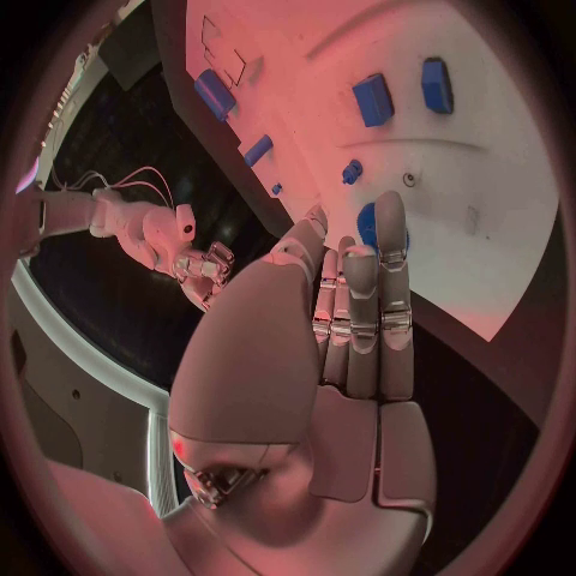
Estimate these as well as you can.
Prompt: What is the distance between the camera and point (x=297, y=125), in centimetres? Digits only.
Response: 14.3

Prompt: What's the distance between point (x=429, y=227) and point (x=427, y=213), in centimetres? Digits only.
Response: 1.2

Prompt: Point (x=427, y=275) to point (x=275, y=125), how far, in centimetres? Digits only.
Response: 22.3

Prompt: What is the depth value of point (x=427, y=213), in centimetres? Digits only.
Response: 10.0

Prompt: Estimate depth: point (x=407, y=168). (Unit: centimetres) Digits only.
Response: 9.0

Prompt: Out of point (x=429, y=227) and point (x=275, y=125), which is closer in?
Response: point (x=429, y=227)

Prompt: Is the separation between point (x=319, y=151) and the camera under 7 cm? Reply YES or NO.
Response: NO.

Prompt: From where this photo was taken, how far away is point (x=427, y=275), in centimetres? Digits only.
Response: 14.6

